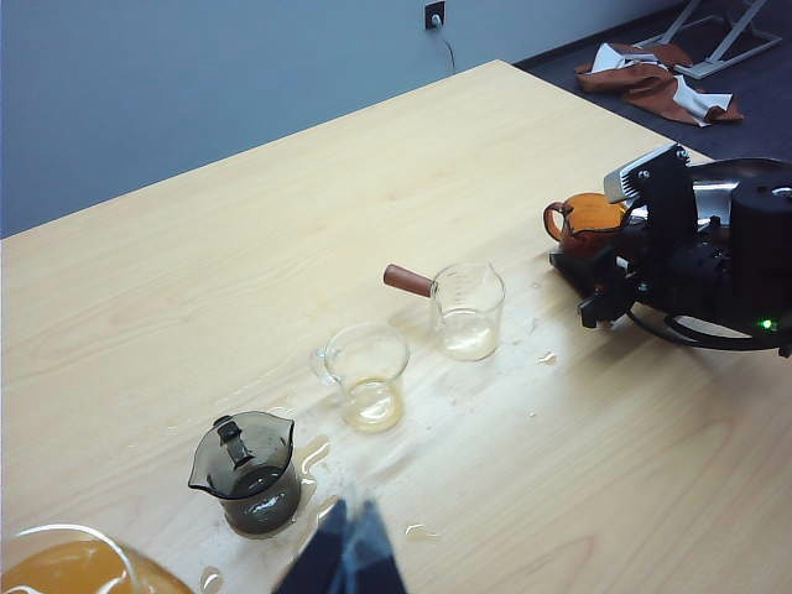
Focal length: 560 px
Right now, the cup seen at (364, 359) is 37.9 cm from the gripper tips.
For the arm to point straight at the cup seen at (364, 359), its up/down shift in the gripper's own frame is 19.5 cm down.
